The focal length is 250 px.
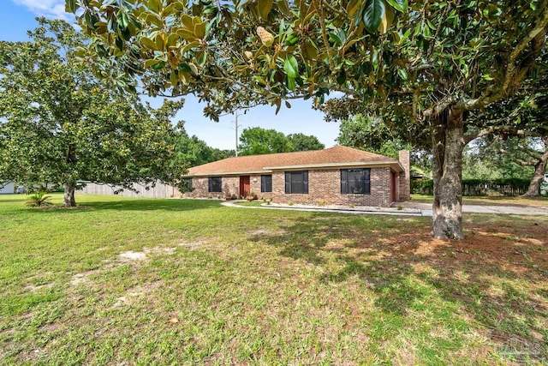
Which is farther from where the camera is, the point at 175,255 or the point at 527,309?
the point at 175,255

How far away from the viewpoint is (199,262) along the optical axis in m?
4.63

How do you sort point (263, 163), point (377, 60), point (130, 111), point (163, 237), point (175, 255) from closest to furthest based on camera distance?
point (377, 60), point (175, 255), point (163, 237), point (130, 111), point (263, 163)

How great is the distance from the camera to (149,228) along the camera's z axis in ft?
26.2

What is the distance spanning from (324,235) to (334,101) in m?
4.11

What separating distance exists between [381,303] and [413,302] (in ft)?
1.37

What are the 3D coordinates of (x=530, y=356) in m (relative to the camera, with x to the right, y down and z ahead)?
(2.24, 1.51, 2.18)

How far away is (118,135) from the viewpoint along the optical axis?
12.5m

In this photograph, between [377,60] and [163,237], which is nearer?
[377,60]

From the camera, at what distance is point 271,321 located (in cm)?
272

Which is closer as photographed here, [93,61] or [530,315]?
[530,315]

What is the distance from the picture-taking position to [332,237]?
6688mm

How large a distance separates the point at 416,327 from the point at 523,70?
387cm

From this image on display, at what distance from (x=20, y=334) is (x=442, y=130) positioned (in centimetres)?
777

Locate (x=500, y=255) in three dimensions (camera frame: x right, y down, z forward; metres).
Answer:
(4.29, 1.38, 4.73)

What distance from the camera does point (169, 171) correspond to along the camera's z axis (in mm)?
14789

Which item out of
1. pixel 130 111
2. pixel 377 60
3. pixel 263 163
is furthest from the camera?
pixel 263 163

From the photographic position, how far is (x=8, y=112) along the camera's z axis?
35.1 feet

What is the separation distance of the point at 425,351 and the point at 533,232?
281 inches

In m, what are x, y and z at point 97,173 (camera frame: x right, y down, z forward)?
(-8.49, -0.45, 11.99)

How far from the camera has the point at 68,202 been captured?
1393 cm

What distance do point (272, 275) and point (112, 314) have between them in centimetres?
215

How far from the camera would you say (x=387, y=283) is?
367 centimetres
